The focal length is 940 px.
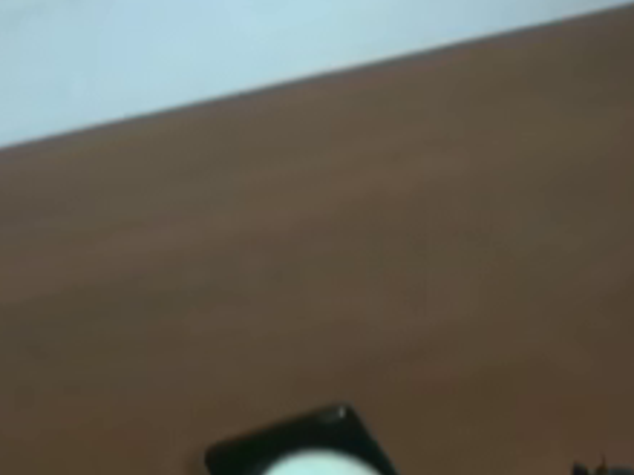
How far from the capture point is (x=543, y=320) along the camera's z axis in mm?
481

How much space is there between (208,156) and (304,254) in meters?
0.112

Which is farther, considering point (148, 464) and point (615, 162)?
point (615, 162)

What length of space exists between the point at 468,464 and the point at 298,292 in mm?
126

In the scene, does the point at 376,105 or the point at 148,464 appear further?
the point at 376,105

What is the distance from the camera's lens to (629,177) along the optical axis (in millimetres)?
580

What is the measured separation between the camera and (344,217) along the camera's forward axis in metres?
0.543

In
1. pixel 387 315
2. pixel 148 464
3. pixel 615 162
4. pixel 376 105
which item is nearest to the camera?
pixel 148 464

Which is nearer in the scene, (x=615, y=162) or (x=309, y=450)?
(x=309, y=450)

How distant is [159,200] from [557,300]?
0.734ft

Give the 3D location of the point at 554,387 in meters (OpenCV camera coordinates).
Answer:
(0.103, 0.066, 0.448)

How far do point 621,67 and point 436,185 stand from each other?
7.83 inches

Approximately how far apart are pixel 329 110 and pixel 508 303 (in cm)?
20.0

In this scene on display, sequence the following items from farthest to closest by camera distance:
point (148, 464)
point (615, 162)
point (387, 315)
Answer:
point (615, 162) > point (387, 315) > point (148, 464)

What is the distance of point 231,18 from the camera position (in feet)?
2.014

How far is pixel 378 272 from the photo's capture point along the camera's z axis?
1.661 feet

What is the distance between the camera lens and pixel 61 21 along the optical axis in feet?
1.842

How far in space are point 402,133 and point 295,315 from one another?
182mm

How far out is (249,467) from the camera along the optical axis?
400 mm

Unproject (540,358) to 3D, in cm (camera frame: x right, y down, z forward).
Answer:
(10.0, 5.5, 46.2)

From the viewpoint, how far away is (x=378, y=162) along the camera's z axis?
58.6 cm

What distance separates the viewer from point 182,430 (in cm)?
41.9

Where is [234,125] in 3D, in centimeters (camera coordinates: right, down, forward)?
(-5.6, -7.4, 61.6)
